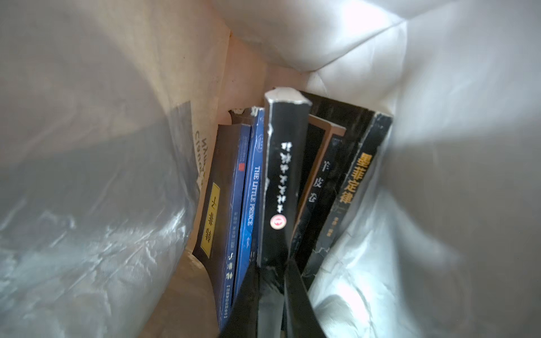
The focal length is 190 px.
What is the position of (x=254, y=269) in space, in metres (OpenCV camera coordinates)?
(-0.006, 0.044, 0.085)

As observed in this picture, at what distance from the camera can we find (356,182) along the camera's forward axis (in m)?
0.119

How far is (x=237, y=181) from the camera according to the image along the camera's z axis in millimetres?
156

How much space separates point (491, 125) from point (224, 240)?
0.575 feet

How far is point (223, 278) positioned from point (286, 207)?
131 mm

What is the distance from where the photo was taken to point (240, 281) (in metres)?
0.169

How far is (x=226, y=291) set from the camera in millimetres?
165

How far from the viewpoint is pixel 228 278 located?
0.164m

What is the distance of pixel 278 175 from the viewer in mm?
68

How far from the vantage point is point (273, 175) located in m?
0.067

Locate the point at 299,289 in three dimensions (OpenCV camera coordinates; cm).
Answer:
(1.3, 4.5, 7.3)

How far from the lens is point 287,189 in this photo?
71 mm

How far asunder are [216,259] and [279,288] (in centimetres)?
12.2

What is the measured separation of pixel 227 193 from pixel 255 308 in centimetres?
11.0

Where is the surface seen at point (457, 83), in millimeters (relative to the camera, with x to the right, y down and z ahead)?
(80, -32, 79)

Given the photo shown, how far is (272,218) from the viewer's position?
0.075 m
